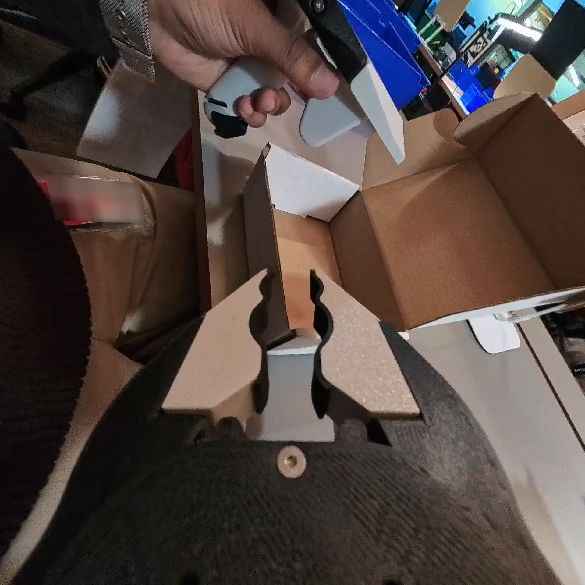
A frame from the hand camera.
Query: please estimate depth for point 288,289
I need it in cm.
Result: Roughly 21.3 centimetres from the viewpoint.
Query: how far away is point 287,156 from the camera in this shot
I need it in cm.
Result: I'd say 19.8 centimetres.
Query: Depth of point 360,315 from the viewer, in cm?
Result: About 9.7 centimetres from the camera.
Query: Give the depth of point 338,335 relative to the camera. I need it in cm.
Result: It's roughly 8.7 centimetres from the lens.
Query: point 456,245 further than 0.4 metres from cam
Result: no
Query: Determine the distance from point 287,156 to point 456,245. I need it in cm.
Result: Around 15.7 centimetres.
